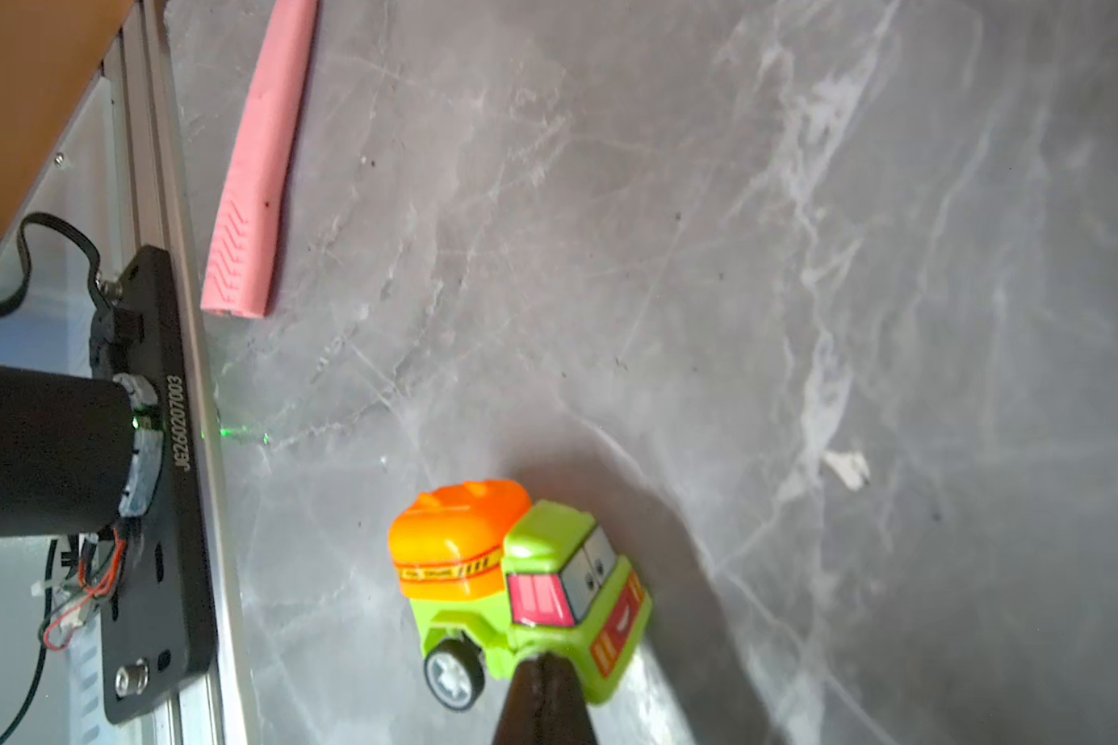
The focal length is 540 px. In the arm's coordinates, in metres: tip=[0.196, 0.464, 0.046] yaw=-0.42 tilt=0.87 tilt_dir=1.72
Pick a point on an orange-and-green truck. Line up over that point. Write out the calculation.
Orange-and-green truck: at (515, 578)
Spot straight below the gripper: (615, 647)
Error right in the picture ≈ -0.005 m
Error up in the picture ≈ 0.016 m
Picture right, in the arm's axes = (cos(yaw), sin(yaw)) = (cos(-0.42), sin(-0.42)) = (0.913, -0.408)
Picture up, in the arm's axes = (-sin(yaw), cos(yaw)) = (0.408, 0.913)
Move = error right × picture right + error up × picture up = -0.005 × (0.913, -0.408) + 0.016 × (0.408, 0.913) = (0.002, 0.017) m
Goal = tip + move = (0.196, 0.464) + (0.002, 0.017) = (0.198, 0.481) m
Distance to move = √(0.002² + 0.017²) = 0.017 m
Lined up to begin with (within 0.02 m)? 0.017 < 0.02, so yes
